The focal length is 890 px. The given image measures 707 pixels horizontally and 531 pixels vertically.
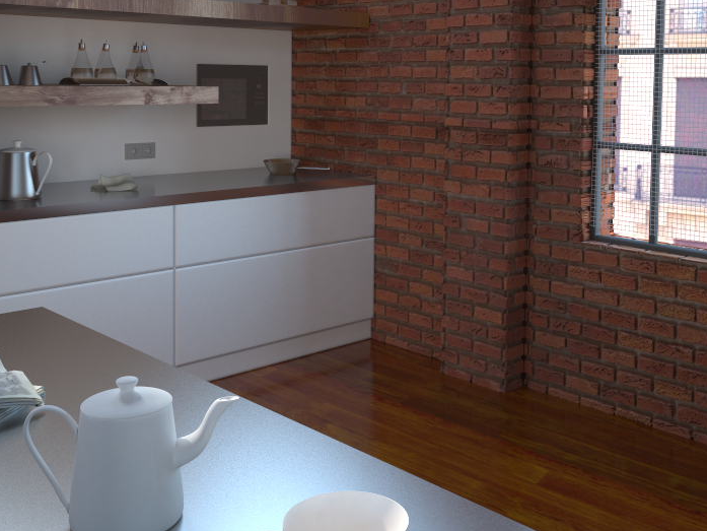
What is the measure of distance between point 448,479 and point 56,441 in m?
2.15

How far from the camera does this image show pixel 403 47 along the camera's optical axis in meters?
4.38

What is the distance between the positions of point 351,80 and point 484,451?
2.16 m

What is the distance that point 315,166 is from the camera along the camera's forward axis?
16.4 ft

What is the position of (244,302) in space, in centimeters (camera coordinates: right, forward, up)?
(-50, 423, -16)

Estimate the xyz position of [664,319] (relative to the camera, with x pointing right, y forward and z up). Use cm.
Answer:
(123, 352, -21)

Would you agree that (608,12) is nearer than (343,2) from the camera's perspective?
Yes

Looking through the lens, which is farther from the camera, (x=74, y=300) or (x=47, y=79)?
(x=47, y=79)

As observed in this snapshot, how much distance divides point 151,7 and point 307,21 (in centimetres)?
84

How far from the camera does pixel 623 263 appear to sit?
3608 millimetres

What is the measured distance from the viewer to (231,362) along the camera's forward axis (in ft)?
14.0

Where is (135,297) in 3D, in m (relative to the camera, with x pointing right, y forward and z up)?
(-0.90, 3.86, -0.13)

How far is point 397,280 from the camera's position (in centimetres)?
463

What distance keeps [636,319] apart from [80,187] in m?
2.49

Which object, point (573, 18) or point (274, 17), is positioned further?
point (274, 17)

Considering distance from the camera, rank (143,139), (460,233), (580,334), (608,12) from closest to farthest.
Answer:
(608,12) → (580,334) → (460,233) → (143,139)

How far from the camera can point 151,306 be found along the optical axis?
154 inches

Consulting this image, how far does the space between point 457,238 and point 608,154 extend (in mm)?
805

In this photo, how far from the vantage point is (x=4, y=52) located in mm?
4010

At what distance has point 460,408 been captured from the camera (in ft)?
12.6

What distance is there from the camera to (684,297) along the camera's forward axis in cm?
343

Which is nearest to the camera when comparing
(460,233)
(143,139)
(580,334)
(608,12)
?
(608,12)

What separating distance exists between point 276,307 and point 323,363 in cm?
36
